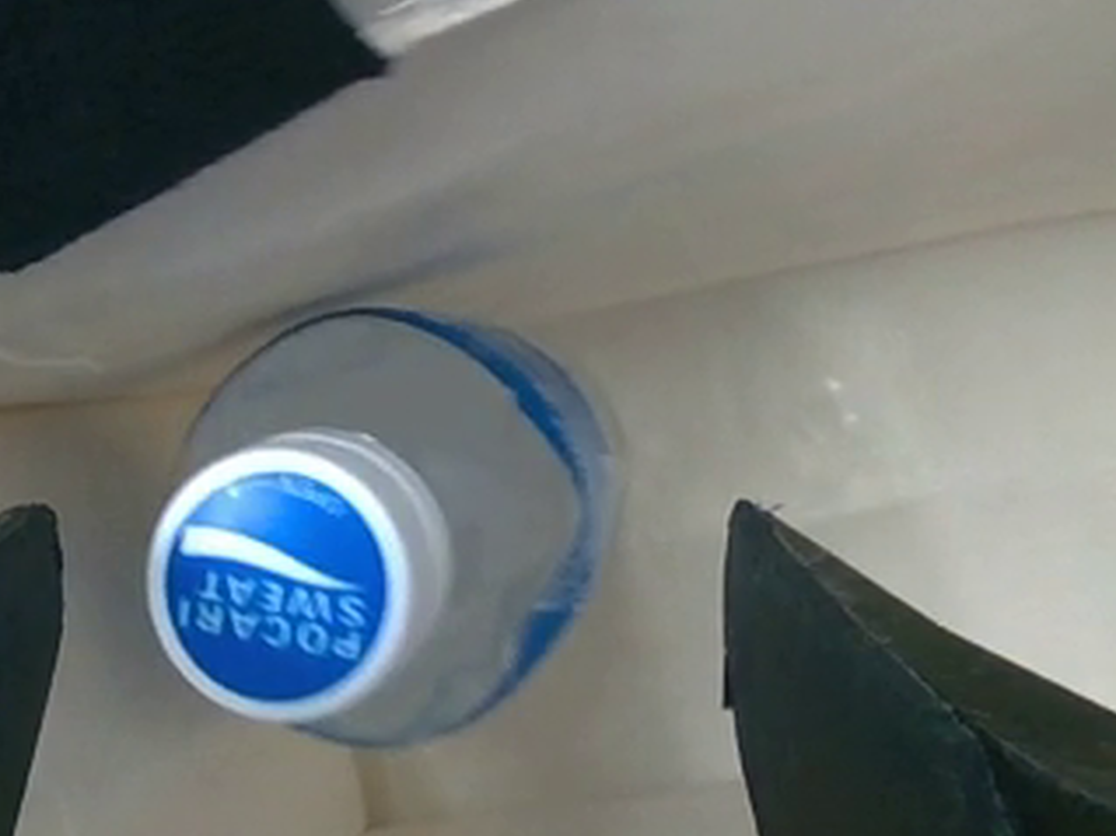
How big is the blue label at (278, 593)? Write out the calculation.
Real size ≈ 2.4 cm
Edges: (240, 479), (312, 695)
Size in the image = √((312 - 240)² + (695 - 479)²) = 228 px
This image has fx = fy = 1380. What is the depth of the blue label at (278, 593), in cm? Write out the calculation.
Distance from the camera = focal length × real size / size in the image = 1380 × 2.4 / 228 = 14.5 cm
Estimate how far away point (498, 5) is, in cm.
10.9
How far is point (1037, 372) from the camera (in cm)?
32.4
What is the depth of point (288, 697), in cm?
14.5
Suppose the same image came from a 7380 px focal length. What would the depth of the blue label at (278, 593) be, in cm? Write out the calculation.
Distance from the camera = focal length × real size / size in the image = 7380 × 2.4 / 228 = 77.7 cm
